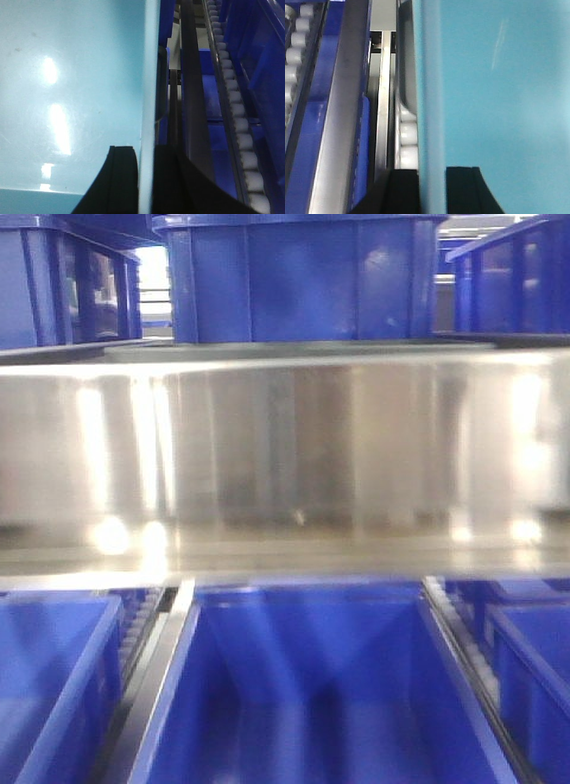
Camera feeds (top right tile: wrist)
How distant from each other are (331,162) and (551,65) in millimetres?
240

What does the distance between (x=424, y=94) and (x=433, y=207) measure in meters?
0.037

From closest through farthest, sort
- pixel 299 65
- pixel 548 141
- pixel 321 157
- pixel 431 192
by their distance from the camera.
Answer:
pixel 431 192
pixel 548 141
pixel 321 157
pixel 299 65

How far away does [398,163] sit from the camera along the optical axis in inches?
15.54

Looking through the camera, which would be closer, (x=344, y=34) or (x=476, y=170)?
(x=476, y=170)

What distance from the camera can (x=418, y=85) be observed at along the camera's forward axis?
0.356 feet

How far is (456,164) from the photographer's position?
0.724 ft

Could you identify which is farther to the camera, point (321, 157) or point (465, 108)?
point (321, 157)

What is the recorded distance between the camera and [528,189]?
0.673ft

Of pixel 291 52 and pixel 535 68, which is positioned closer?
pixel 535 68

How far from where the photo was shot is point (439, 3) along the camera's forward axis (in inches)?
9.70

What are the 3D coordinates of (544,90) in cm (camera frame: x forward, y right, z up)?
(20.5, 7.7, 1.1)

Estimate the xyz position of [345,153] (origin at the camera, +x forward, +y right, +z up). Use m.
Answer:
(0.340, -0.090, -0.051)

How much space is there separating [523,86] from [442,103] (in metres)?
0.062

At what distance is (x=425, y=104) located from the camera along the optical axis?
0.105 metres

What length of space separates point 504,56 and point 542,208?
104 mm

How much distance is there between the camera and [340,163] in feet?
1.093

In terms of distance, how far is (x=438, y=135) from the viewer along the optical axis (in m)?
0.102

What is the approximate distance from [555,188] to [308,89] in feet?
1.190

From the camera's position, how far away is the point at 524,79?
0.686 ft

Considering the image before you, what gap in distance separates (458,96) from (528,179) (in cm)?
7.6

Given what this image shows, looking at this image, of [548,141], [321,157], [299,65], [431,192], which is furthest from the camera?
[299,65]

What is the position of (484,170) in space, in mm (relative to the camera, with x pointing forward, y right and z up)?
(214, 39, -43)
